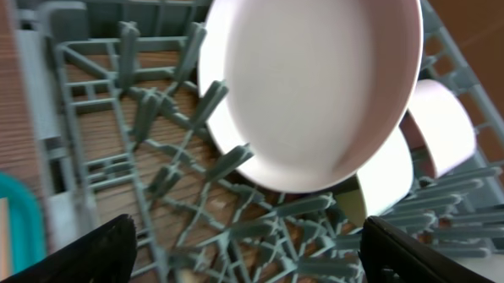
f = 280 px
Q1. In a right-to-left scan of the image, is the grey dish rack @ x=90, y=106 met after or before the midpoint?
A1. After

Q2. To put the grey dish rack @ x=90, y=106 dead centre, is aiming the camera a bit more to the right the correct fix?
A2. No

